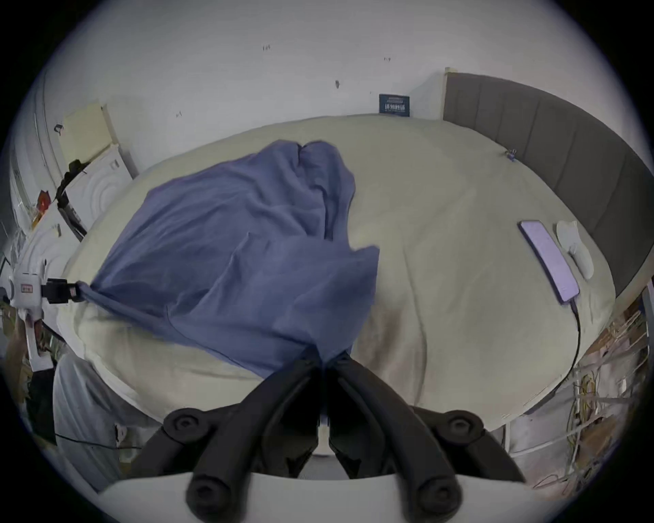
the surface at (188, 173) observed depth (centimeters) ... 49.5
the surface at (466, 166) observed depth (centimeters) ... 33.1
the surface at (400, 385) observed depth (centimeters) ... 13.8
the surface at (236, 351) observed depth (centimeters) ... 15.8
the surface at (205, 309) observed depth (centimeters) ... 17.9
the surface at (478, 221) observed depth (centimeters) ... 23.4
